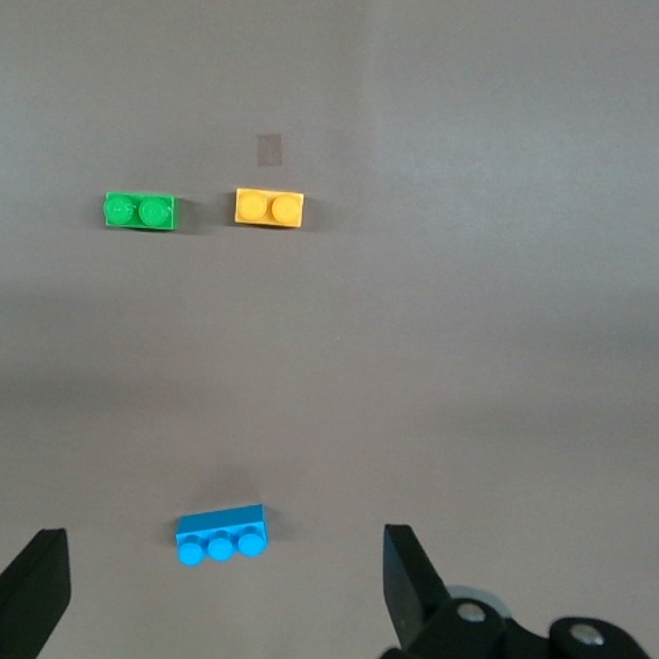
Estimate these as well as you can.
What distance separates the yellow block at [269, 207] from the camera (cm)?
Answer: That's 49.5 centimetres.
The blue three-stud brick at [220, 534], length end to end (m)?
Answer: 0.098 metres or so.
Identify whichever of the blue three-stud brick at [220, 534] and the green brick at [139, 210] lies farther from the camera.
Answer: The blue three-stud brick, it's more distant.
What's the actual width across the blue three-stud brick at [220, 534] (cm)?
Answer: Close to 5.2 centimetres.
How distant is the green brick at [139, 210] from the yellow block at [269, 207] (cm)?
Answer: Just about 11.9 centimetres.
